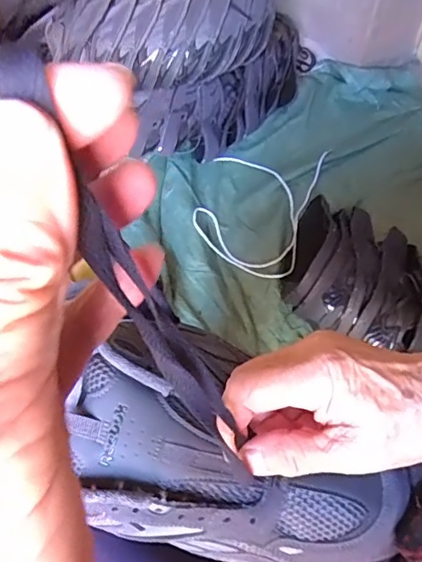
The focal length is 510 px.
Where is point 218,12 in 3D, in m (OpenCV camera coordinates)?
(0.012, -0.451, 0.844)

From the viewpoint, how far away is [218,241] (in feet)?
3.10

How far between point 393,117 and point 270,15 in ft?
1.20

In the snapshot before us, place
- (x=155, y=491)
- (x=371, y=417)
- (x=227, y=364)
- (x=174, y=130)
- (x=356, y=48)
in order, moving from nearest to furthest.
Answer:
1. (x=371, y=417)
2. (x=155, y=491)
3. (x=227, y=364)
4. (x=174, y=130)
5. (x=356, y=48)

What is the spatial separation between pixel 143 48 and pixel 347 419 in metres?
0.75

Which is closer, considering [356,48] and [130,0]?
[130,0]

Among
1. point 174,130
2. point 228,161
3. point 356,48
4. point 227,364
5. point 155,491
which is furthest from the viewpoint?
point 356,48

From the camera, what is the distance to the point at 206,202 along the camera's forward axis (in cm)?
98.9

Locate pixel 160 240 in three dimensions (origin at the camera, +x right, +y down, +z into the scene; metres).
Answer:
(-0.092, -0.075, 0.919)

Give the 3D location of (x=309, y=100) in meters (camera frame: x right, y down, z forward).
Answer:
(0.220, -0.404, 1.132)

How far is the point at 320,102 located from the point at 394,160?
0.719 feet

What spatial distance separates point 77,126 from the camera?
9.8cm

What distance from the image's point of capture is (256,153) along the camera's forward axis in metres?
1.06

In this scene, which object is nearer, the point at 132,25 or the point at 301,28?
the point at 132,25

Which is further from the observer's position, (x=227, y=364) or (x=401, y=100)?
(x=401, y=100)

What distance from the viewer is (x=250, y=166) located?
3.418 feet

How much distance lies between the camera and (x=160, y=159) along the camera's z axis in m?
1.02

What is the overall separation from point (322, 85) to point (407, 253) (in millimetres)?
526

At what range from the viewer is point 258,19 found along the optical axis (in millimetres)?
891

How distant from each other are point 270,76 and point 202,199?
1.004 feet

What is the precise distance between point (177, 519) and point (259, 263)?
2.204ft

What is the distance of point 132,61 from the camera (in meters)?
0.83

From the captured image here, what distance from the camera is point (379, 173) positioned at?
105.5 centimetres
